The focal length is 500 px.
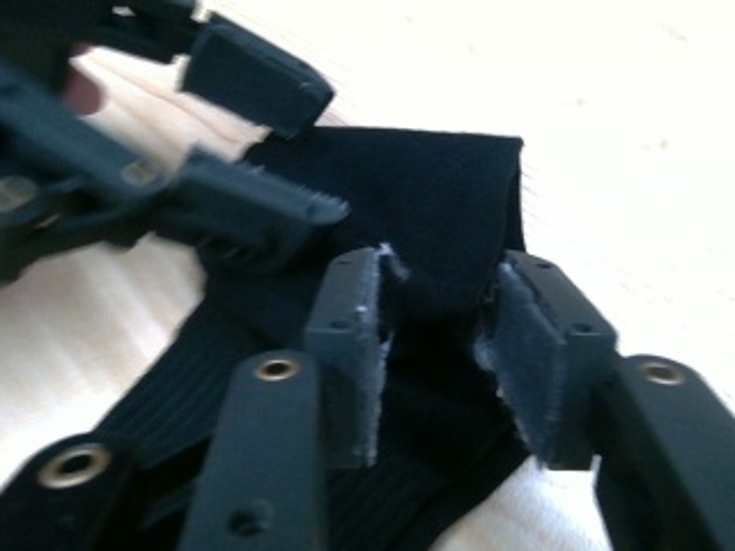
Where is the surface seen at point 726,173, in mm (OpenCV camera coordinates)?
(116, -33, 153)

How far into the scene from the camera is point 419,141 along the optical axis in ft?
0.498

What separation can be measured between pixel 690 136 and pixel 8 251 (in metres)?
0.191

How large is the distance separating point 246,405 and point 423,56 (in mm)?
175

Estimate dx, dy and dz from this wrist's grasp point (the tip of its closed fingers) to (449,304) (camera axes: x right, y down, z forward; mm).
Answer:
(3, 0, 3)

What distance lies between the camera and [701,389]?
6.2cm

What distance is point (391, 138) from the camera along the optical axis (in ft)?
0.507

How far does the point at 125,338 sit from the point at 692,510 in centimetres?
14.4

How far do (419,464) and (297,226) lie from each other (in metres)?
0.055

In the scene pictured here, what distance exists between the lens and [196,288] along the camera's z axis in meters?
0.154

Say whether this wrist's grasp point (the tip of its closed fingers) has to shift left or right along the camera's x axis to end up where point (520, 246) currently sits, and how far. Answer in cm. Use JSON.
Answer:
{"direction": "right", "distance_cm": 2.8}

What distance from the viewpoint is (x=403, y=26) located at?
210 mm

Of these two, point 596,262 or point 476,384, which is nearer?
point 476,384

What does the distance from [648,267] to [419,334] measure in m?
0.075

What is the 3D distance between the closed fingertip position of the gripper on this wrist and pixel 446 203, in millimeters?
37

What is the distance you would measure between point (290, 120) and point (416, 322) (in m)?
0.081

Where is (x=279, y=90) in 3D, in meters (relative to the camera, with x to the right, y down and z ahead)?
(-0.026, -0.055, 0.150)

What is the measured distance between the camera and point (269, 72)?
5.70 inches

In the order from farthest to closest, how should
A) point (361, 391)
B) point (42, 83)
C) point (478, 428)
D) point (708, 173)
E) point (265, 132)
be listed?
point (265, 132), point (708, 173), point (42, 83), point (478, 428), point (361, 391)

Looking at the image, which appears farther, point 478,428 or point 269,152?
point 269,152

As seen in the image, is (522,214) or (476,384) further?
(522,214)

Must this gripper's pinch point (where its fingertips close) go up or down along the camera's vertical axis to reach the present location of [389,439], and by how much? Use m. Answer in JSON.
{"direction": "down", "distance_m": 0.028}

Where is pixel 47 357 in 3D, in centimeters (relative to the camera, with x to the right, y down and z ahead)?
(-9.2, 2.3, 14.8)

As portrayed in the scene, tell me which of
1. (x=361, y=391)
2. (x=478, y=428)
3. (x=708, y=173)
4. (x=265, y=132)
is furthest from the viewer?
(x=265, y=132)

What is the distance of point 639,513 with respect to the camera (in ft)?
0.192

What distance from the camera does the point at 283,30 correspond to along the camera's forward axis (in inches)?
8.54

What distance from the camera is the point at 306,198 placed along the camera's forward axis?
4.02 inches
